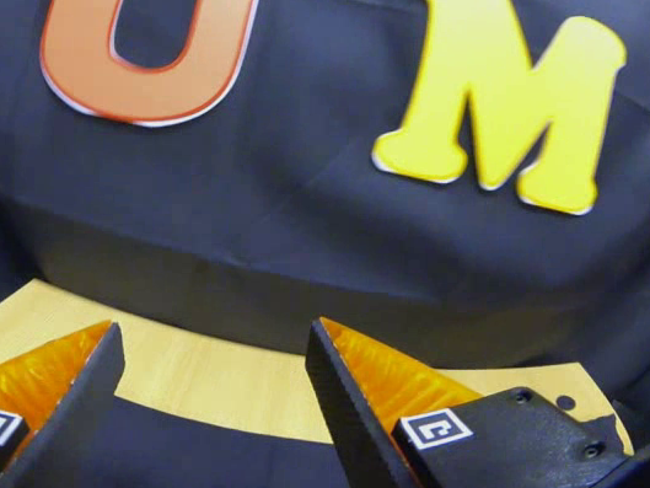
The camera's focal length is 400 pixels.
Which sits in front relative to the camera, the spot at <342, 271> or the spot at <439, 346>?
the spot at <342, 271>

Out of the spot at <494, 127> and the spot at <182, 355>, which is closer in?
the spot at <494, 127>

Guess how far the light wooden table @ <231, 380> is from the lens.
about 499 millimeters

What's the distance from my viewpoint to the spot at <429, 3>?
about 371 millimeters

